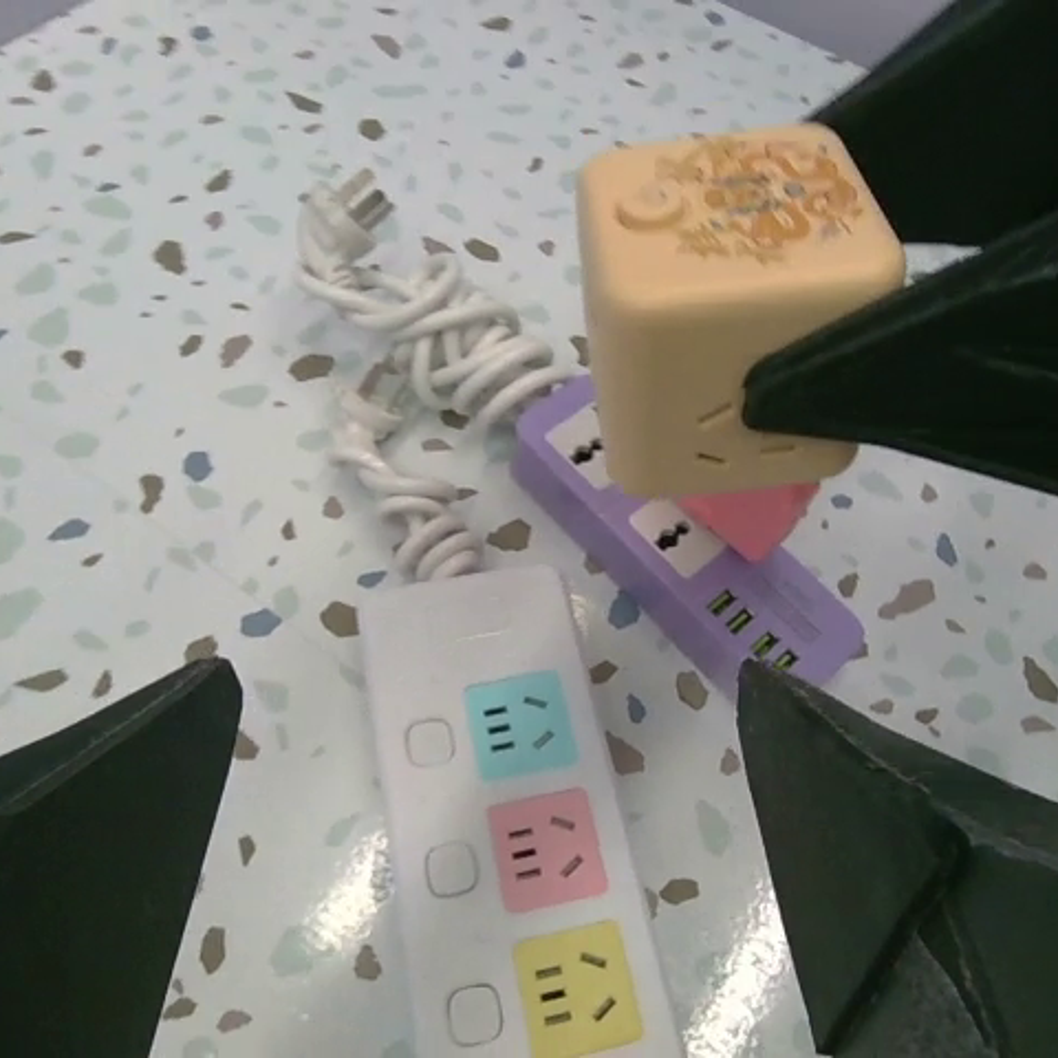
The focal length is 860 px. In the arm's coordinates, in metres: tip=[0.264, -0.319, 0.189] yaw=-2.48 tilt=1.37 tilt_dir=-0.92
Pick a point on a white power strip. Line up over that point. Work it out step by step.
White power strip: pixel (525, 926)
Going straight down, the gripper lands at: (478, 845)
Gap right in the image ≈ 0.016 m
Gap up in the image ≈ -0.024 m
Image right, in the arm's axes = (cos(yaw), sin(yaw)) = (cos(-2.48), sin(-2.48)) = (-0.789, -0.614)
Image up, in the arm's axes = (-sin(yaw), cos(yaw)) = (0.614, -0.789)
Move = gap right × image right + gap up × image up = 0.016 × (-0.789, -0.614) + (-0.024) × (0.614, -0.789) = (-0.027, 0.009) m
Goal = tip + move = (0.264, -0.319) + (-0.027, 0.009) = (0.237, -0.310) m
Length of the move = √((-0.027)² + 0.009²) = 0.028 m
Lined up to begin with (within 0.02 m)? 0.028 ≥ 0.02, so no
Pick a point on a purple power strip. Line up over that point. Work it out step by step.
Purple power strip: pixel (726, 607)
Going straight down, the gripper lands at: (478, 845)
Gap right in the image ≈ 0.090 m
Gap up in the image ≈ 0.087 m
Image right, in the arm's axes = (cos(yaw), sin(yaw)) = (cos(-2.48), sin(-2.48)) = (-0.789, -0.614)
Image up, in the arm's axes = (-sin(yaw), cos(yaw)) = (0.614, -0.789)
Move = gap right × image right + gap up × image up = 0.090 × (-0.789, -0.614) + 0.087 × (0.614, -0.789) = (-0.018, -0.124) m
Goal = tip + move = (0.264, -0.319) + (-0.018, -0.124) = (0.246, -0.443) m
Length of the move = √((-0.018)² + (-0.124)²) = 0.125 m
Lined up to begin with (within 0.02 m)? 0.125 ≥ 0.02, so no
